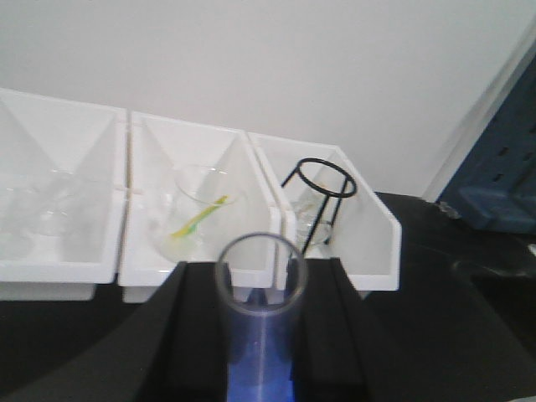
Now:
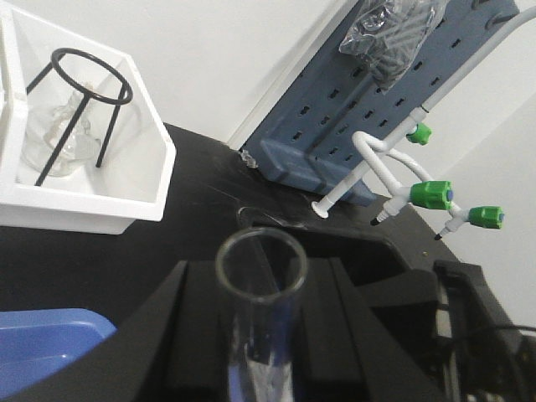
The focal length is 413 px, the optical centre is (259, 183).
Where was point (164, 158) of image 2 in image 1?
[392, 234]
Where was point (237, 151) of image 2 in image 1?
[434, 203]
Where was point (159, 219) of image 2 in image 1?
[395, 288]
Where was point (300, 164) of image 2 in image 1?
[506, 206]
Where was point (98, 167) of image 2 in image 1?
[326, 243]
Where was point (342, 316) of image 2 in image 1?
on the gripper
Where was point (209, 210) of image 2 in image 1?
[426, 270]
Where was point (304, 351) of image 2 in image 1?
on the gripper
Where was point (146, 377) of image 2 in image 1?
on the gripper
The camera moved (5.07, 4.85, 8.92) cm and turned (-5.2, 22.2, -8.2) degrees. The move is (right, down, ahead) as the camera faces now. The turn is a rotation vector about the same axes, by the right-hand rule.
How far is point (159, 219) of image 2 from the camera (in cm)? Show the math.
Same point in image 1: (395, 288)
Lens distortion: small
Corrected for the turn = (395, 288) rotated by (5.2, -22.2, 8.2) degrees = (217, 251)
Shift in x = 217 − 159 = 58 px
Pixels from centre = 217 − 259 = -42 px
Depth = (focal length × move right − pixels from centre × move ahead) / shift = (413 × 5.07 − (-42) × 8.92) / 58 = (2093.91 − (-374.64)) / 58 = 2468.55 / 58 = 42.6 cm
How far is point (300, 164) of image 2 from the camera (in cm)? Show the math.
Same point in image 1: (506, 206)
Lens distortion: small
Corrected for the turn = (506, 206) rotated by (5.2, -22.2, 8.2) degrees = (320, 187)
Shift in y = 187 − 164 = 23 px
Pixels from centre = 187 − 183 = 4 px
Depth = (focal length × move down − pixels from centre × move ahead) / shift = (413 × 4.85 − 4 × 8.92) / 23 = (2003.05 − 35.68) / 23 = 1967.37 / 23 = 85.5 cm
